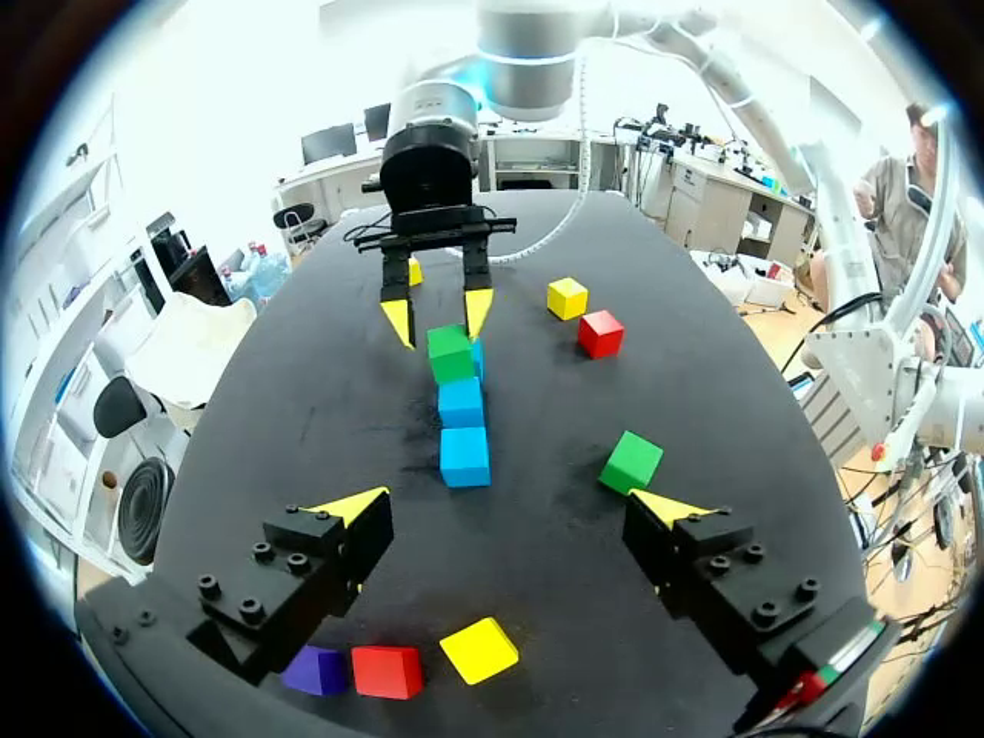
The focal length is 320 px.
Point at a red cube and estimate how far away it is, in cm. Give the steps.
Position in the image: (600, 331)
Opposite edges: (601, 311), (601, 357)
Apparent size = 357 - 311 = 46 px
Real size ≈ 4.4 cm
Distance from the camera = focal length · real size / apparent size = 320 · 4.4 / 46 = 30.6 cm
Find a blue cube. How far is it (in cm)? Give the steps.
Position in the image: (463, 445)
Opposite edges: (465, 428), (465, 486)
Apparent size = 486 - 428 = 58 px
Real size ≈ 4.0 cm
Distance from the camera = focal length · real size / apparent size = 320 · 4.0 / 58 = 22.1 cm
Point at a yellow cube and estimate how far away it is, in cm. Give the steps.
Position in the image: (565, 295)
Opposite edges: (548, 299), (588, 299)
Apparent size = 588 - 548 = 40 px
Real size ≈ 4.2 cm
Distance from the camera = focal length · real size / apparent size = 320 · 4.2 / 40 = 33.6 cm
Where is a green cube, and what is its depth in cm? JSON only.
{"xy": [634, 462], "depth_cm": 19.5}
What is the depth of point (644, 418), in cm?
25.0
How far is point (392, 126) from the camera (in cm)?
18.9
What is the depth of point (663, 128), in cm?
145.8
